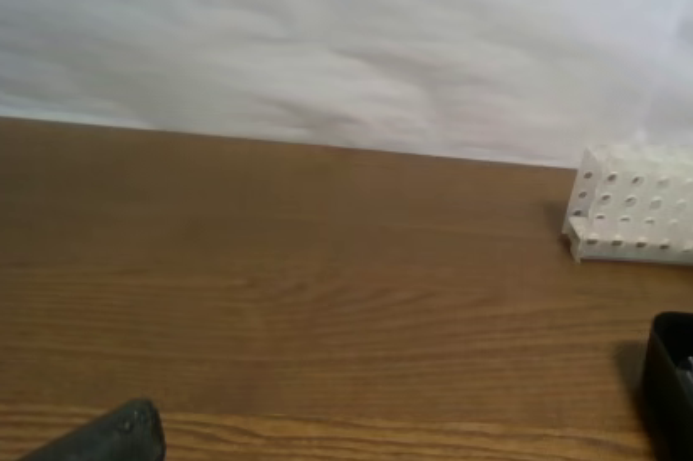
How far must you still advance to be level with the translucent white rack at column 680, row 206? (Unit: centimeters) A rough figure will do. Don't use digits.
thirty-five centimetres
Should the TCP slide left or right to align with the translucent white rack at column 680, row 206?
right
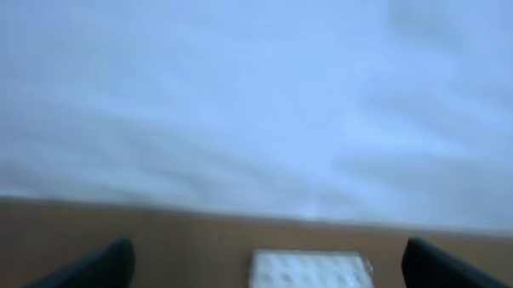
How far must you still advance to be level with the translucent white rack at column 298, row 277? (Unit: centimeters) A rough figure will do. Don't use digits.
twenty-three centimetres
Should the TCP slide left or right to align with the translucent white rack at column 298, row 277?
right
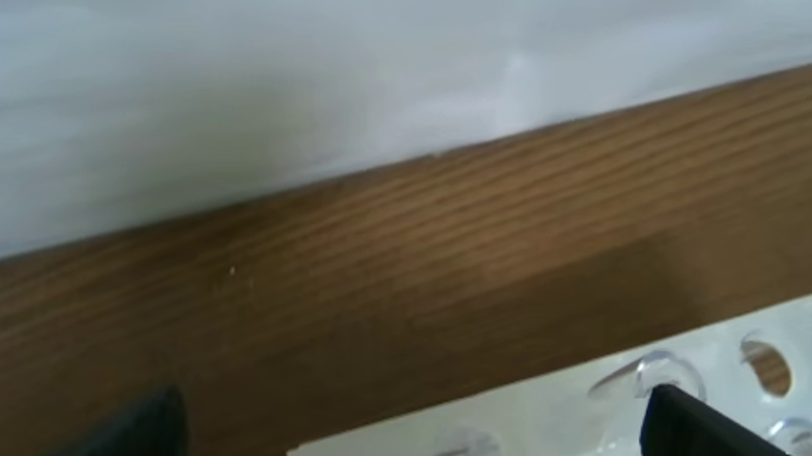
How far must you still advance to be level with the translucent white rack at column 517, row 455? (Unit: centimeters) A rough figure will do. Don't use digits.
three centimetres
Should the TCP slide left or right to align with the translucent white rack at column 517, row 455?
right
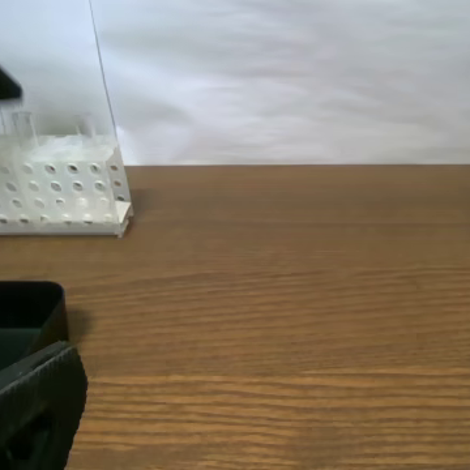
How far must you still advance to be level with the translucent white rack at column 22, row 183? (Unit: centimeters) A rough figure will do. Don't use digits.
thirty centimetres
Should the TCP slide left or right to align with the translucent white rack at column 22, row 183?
left
